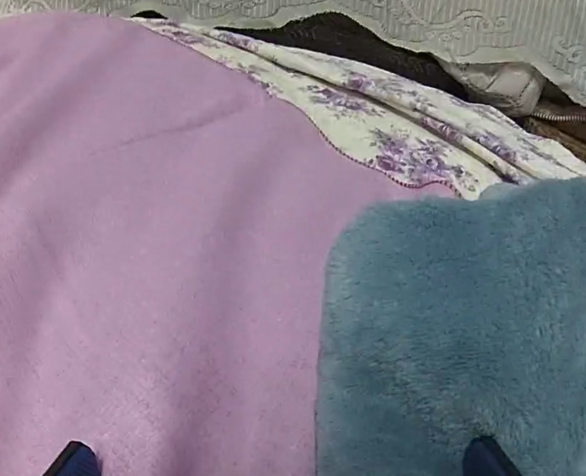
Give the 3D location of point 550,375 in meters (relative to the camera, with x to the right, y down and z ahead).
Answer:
(0.068, 0.033, 0.097)

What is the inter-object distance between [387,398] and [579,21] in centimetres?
49.2

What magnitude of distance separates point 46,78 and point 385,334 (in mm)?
305

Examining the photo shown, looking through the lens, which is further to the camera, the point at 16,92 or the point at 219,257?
the point at 16,92

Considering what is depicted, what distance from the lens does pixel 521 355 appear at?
0.333ft

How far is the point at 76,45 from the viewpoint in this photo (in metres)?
0.328

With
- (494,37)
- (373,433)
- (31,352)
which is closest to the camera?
(373,433)

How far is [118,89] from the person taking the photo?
0.278m

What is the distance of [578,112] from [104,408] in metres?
0.547

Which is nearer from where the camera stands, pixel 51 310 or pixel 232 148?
pixel 51 310

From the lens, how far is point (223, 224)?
193mm

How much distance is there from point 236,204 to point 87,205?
0.228 feet

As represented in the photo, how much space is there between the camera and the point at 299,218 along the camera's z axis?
210 millimetres

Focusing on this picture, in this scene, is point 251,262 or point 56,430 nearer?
point 56,430

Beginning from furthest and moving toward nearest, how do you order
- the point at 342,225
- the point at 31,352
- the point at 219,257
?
the point at 342,225 > the point at 219,257 > the point at 31,352

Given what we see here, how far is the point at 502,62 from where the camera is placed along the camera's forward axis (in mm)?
438

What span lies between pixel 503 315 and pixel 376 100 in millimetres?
288

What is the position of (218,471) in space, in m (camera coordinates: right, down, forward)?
(-0.021, 0.064, 0.109)

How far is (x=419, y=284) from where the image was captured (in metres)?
0.116

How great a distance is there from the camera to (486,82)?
1.483ft

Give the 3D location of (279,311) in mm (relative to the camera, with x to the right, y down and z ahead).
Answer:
(-5, 27, 162)

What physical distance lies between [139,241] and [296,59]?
0.277m

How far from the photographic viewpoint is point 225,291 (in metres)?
0.163
